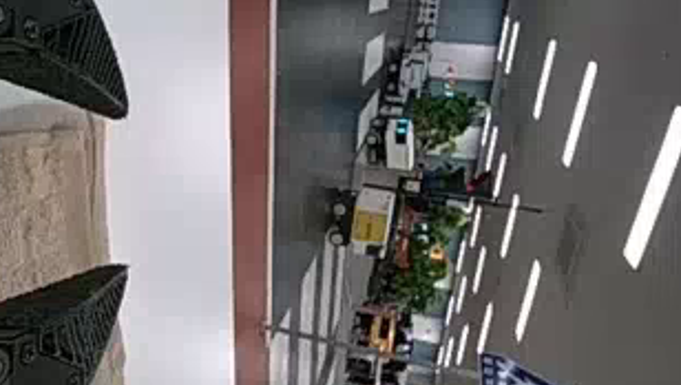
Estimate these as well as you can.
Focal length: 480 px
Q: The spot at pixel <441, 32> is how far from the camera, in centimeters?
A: 1384.3 cm.
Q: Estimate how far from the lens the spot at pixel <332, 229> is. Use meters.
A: 5.759 m.
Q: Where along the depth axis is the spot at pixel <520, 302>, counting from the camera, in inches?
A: 285.2 in.
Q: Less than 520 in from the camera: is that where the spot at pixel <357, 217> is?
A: Yes.
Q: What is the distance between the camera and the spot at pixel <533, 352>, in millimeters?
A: 6229 mm.
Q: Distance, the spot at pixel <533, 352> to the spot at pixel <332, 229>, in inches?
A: 118.5 in.
